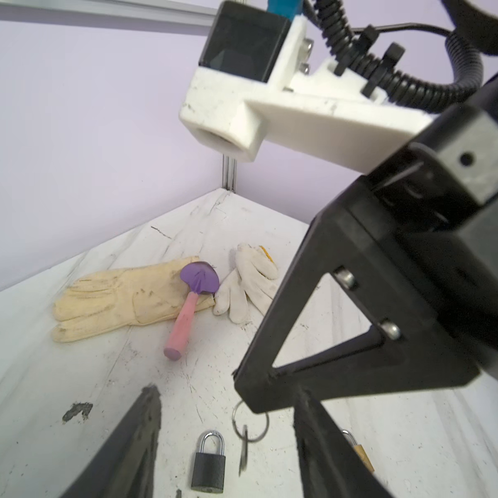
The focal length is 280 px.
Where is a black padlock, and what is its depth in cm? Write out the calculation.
Position in the image: (208, 463)
Endpoints: (193, 459), (225, 462)
Apparent span = sqrt((225 - 193)^2 + (462 - 459)^2) = 32 px
True span ≈ 3.3 cm
Distance from the camera = focal length * true span / apparent span = 280 * 3.3 / 32 = 28.9 cm
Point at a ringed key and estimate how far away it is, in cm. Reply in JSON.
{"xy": [244, 450], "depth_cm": 30.8}
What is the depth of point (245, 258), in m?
0.541
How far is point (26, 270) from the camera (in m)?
0.514
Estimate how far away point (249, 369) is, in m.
0.116
